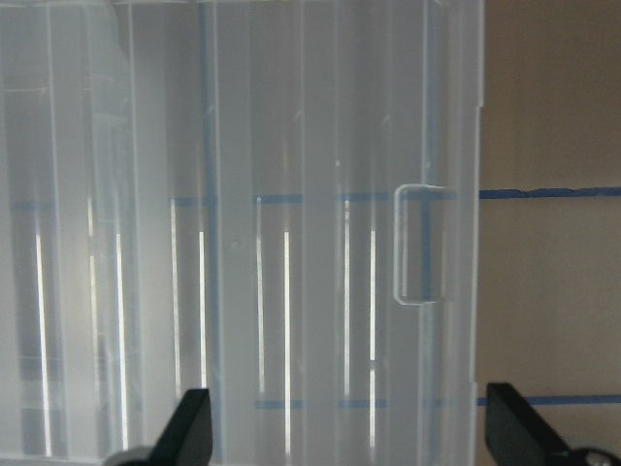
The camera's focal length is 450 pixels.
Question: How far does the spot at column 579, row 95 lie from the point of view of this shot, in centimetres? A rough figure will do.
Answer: About 49 cm.

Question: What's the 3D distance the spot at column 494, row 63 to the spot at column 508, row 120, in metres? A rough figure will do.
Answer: About 0.06 m.

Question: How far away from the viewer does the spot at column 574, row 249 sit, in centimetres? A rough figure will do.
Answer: About 51 cm.

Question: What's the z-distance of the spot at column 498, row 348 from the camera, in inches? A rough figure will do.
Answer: About 21 in.

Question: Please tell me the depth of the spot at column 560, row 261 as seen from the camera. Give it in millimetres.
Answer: About 510 mm.

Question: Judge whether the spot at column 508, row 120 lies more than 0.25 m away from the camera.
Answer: Yes.

